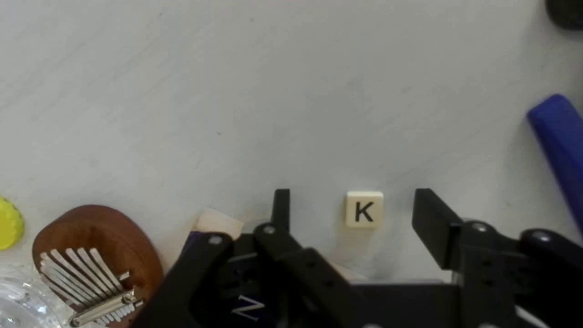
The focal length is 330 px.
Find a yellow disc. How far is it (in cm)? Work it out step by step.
Position in the image: (9, 223)
Edge pixels: (12, 203), (12, 246)
Size in pixels = 246 - 203 = 43 px
Real size: about 2.3 cm
Depth = focal length * real size / size in pixels = 330 * 2.3 / 43 = 17.7 cm
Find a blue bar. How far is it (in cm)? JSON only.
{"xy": [561, 150], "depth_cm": 15.2}
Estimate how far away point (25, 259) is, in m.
0.183
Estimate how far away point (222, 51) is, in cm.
14.9
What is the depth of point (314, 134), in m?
0.162
